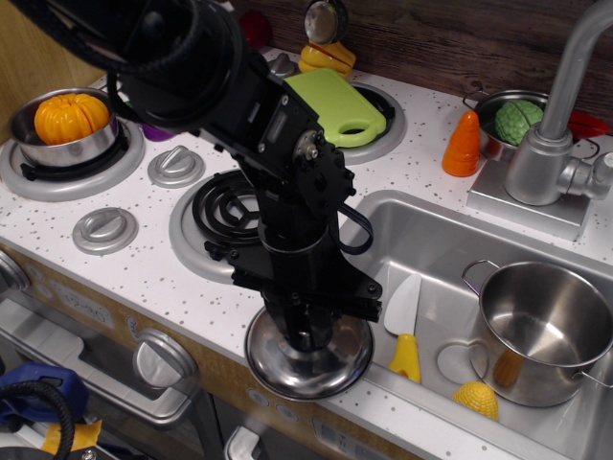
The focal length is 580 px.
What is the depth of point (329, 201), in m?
0.301
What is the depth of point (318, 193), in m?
0.287
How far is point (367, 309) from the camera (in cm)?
35.7
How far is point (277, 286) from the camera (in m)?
0.374
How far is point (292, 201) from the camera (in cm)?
28.8
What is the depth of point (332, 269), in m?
0.356
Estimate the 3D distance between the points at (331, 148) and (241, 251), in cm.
10.1
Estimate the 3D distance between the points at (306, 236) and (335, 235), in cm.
5.3
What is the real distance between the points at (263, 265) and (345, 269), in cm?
5.1
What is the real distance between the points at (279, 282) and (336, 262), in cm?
3.8
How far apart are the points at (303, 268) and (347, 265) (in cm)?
3.5
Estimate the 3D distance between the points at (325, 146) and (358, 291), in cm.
10.6
